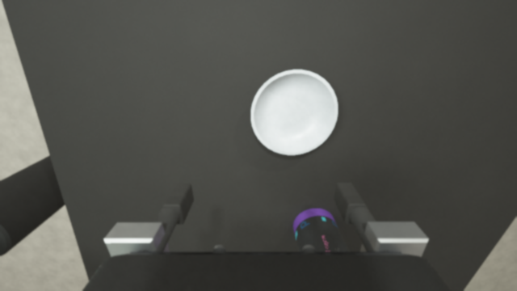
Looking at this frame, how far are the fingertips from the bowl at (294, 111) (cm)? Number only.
13.9
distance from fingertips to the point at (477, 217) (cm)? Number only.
38.4
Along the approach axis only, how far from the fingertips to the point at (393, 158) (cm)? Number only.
14.2
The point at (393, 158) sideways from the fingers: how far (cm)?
17.0 to the right
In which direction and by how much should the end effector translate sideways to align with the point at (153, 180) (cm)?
14.4 to the left
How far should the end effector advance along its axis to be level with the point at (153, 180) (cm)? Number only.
12.9
